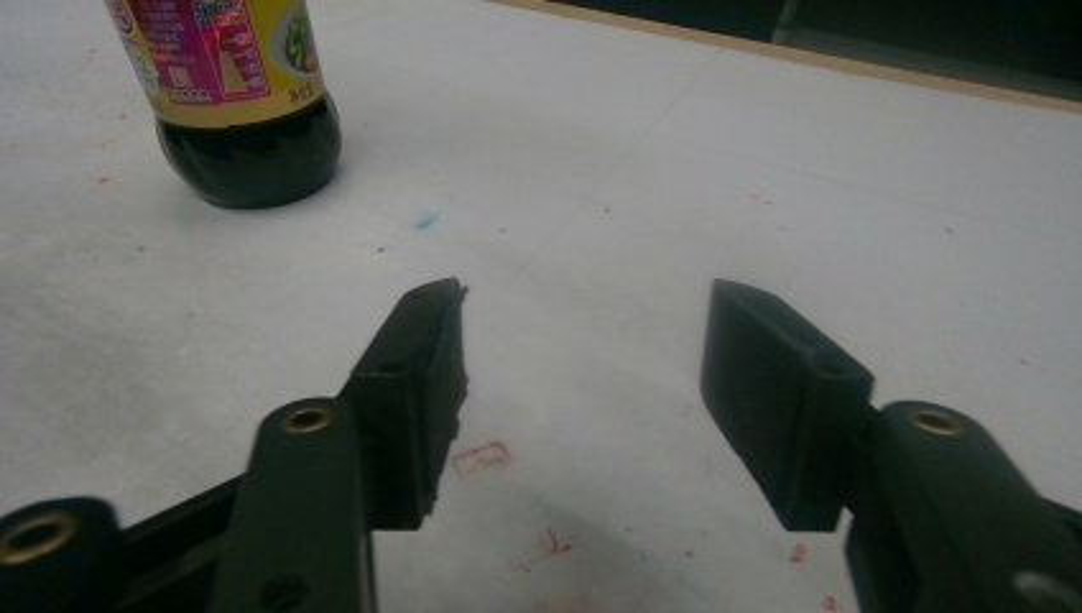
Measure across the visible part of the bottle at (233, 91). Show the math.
Real size: about 5.7 cm
Endpoints: (155, 114), (320, 67)
Apparent size = sqrt((320 - 155)^2 + (114 - 67)^2) = 172 px
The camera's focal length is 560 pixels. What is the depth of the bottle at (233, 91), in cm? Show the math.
Depth = focal length * real size / apparent size = 560 * 5.7 / 172 = 18.6 cm
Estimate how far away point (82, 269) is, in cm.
18.6
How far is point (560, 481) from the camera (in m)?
0.13
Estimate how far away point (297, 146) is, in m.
0.20
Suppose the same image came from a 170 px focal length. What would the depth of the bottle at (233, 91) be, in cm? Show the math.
Depth = focal length * real size / apparent size = 170 * 5.7 / 172 = 5.6 cm
